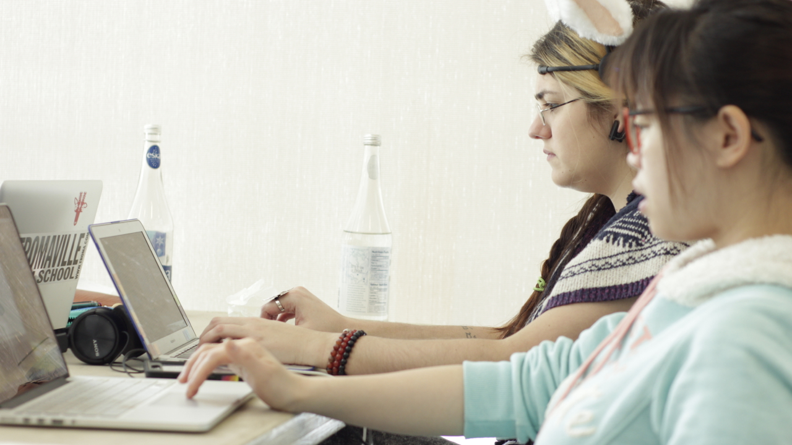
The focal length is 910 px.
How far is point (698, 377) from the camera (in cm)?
82.5
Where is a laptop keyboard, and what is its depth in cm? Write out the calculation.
Pixel: (94, 398)
Edge pixels: (17, 409), (172, 384)
Size in pixels = sqrt((172 - 17)^2 + (409 - 384)^2) = 157 px
Actual size ≈ 17.7 cm
Depth = focal length * actual size / size in pixels = 910 * 17.7 / 157 = 102.6 cm
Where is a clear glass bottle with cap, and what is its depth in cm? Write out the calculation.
Pixel: (367, 245)
Edge pixels: (364, 317), (371, 135)
Size in pixels = sqrt((371 - 364)^2 + (317 - 135)^2) = 182 px
Actual size ≈ 32.0 cm
Depth = focal length * actual size / size in pixels = 910 * 32.0 / 182 = 160.0 cm
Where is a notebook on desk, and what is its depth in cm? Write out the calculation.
Pixel: (146, 290)
Edge pixels: (109, 222), (182, 360)
Size in pixels = sqrt((182 - 109)^2 + (360 - 222)^2) = 156 px
Actual size ≈ 21.8 cm
Depth = focal length * actual size / size in pixels = 910 * 21.8 / 156 = 127.2 cm
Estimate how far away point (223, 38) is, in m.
1.834
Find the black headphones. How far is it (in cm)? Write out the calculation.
Pixel: (103, 335)
Edge pixels: (68, 340), (135, 330)
Size in pixels = sqrt((135 - 68)^2 + (340 - 330)^2) = 68 px
Actual size ≈ 9.0 cm
Depth = focal length * actual size / size in pixels = 910 * 9.0 / 68 = 120.4 cm
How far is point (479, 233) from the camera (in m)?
1.803
